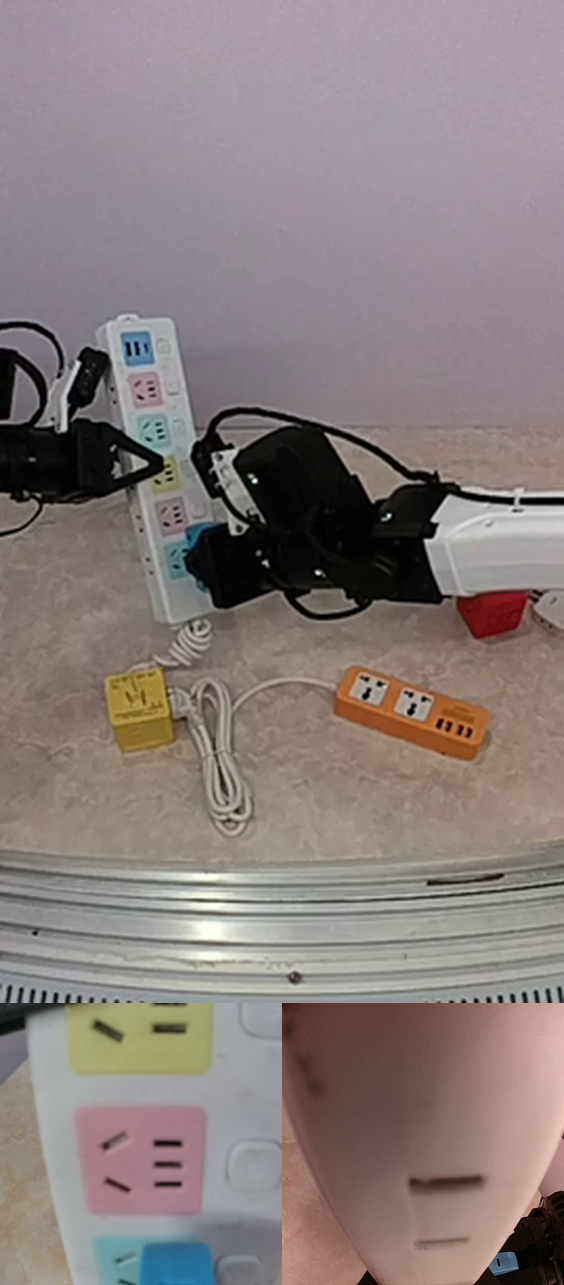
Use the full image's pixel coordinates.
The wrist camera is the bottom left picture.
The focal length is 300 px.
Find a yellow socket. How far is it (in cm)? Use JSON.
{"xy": [140, 1038], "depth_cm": 6.6}
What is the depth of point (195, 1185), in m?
0.082
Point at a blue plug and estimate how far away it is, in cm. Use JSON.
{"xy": [175, 1265], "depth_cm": 6.9}
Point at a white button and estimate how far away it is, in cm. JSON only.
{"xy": [256, 1166], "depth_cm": 8.0}
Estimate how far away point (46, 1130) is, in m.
0.076
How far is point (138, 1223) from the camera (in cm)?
8.7
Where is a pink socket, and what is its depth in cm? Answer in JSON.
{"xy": [141, 1161], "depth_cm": 7.9}
